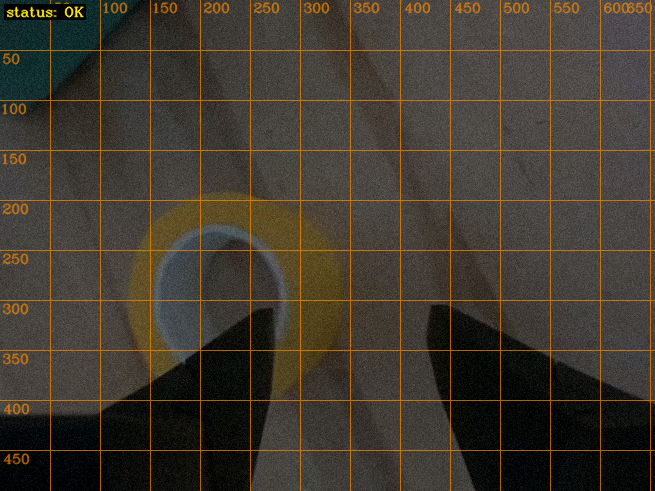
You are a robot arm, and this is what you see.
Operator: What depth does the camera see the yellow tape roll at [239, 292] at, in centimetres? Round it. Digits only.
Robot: 15
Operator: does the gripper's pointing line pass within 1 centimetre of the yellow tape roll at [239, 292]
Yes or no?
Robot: No
